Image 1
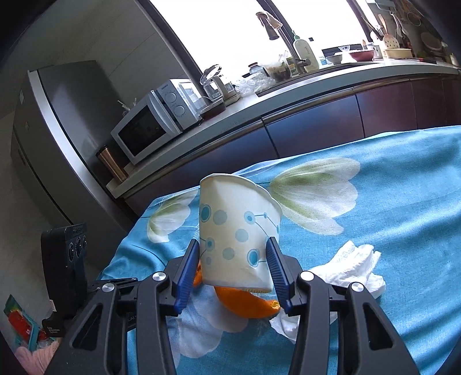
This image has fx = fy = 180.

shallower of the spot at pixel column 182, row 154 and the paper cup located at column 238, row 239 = The paper cup located at column 238, row 239.
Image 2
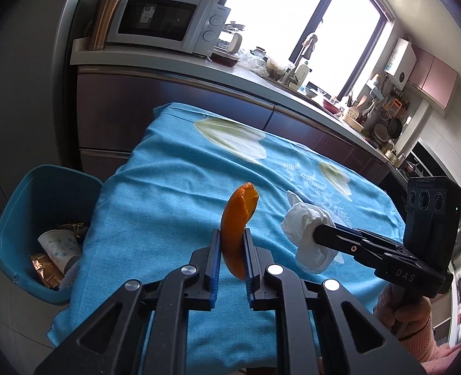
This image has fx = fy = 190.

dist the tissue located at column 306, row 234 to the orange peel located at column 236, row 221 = 74 millimetres.
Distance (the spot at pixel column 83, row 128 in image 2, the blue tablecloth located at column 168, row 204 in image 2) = 590 millimetres.
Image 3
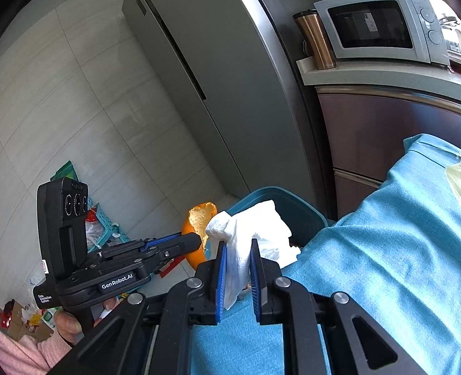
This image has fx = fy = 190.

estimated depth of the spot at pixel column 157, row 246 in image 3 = 160 millimetres.
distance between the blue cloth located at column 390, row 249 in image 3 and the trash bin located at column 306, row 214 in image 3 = 169 millimetres.
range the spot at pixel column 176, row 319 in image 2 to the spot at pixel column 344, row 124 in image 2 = 1480 millimetres.
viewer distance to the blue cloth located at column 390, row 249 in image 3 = 123 millimetres.
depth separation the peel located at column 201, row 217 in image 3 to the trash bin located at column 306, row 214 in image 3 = 101 millimetres.
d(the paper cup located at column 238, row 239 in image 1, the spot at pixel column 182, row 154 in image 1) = 547 millimetres.
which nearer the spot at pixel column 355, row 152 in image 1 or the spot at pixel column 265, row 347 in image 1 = The spot at pixel column 265, row 347 in image 1.
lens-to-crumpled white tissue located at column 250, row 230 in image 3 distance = 118 millimetres.
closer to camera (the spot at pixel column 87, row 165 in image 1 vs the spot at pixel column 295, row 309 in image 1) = The spot at pixel column 295, row 309 in image 1.
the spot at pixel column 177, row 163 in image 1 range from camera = 616 millimetres.
